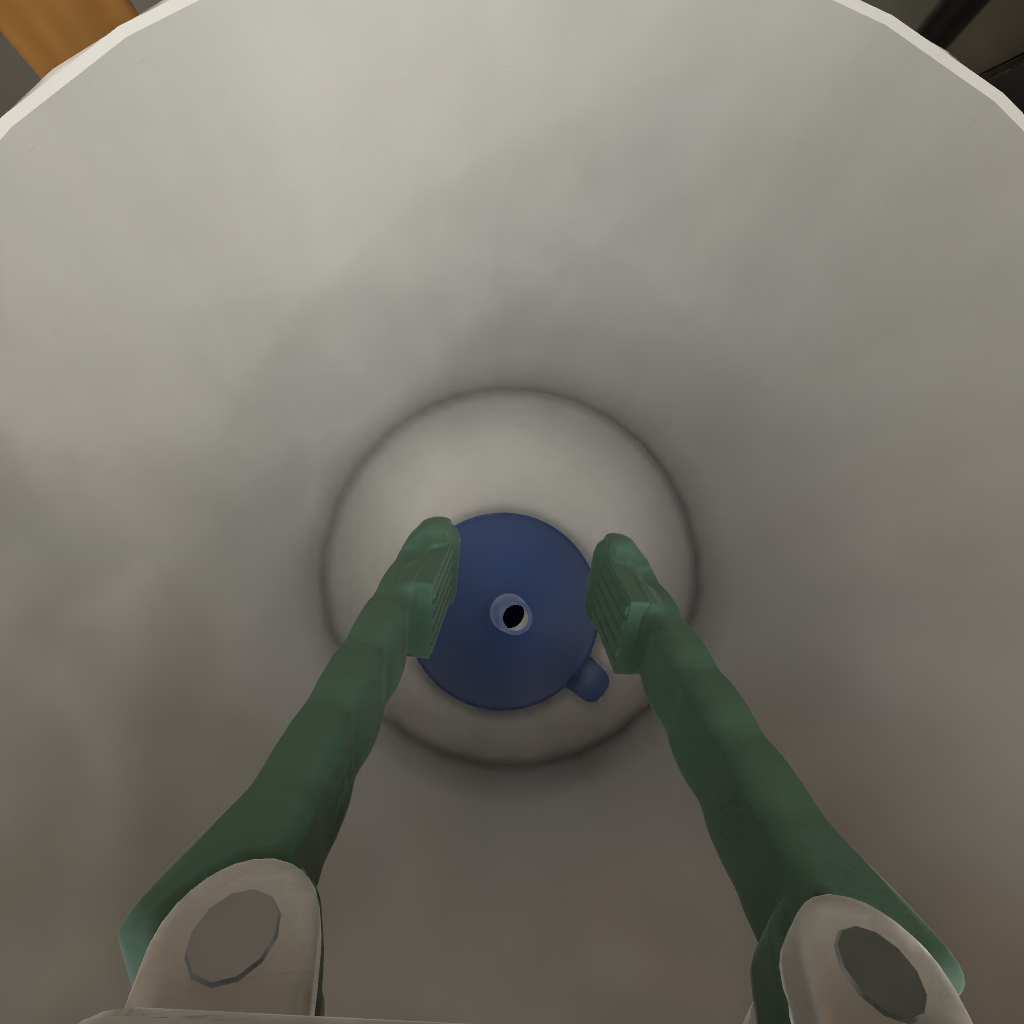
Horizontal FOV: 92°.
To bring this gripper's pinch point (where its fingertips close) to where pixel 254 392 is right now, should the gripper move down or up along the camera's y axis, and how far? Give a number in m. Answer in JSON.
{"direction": "up", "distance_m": 0.067}

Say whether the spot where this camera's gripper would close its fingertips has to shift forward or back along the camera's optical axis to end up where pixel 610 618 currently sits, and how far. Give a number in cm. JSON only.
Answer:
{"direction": "back", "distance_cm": 2.4}

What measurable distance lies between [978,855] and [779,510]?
0.139 m

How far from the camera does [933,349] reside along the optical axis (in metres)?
0.147

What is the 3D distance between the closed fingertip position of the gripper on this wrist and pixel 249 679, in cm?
12.0

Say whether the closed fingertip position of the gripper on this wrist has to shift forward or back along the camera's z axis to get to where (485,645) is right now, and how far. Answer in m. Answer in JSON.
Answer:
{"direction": "forward", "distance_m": 0.063}

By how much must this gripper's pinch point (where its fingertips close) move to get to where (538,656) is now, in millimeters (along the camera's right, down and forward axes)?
(9, 53, 75)

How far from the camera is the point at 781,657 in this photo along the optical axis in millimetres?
217

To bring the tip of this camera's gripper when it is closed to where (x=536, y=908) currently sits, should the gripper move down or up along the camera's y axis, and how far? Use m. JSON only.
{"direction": "down", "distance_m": 0.115}

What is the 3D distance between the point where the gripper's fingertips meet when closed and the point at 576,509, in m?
0.142

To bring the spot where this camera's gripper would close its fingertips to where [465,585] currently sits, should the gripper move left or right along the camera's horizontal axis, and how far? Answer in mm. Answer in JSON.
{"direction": "left", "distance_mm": 28}

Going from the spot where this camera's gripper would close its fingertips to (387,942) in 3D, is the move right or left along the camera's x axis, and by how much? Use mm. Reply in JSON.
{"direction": "left", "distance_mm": 40}

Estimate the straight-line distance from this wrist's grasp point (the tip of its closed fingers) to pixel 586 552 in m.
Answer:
0.138

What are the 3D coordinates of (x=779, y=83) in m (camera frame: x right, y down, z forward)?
(0.070, -0.113, 0.130)

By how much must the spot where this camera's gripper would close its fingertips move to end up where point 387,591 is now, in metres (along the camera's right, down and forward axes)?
(-0.038, 0.001, -0.042)

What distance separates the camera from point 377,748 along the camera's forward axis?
24.8 centimetres

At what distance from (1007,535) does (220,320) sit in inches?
9.63

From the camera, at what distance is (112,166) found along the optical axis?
0.113 meters

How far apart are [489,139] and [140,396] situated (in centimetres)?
13.4

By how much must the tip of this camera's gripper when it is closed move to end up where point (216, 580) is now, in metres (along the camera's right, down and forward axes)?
(-0.120, 0.006, 0.018)
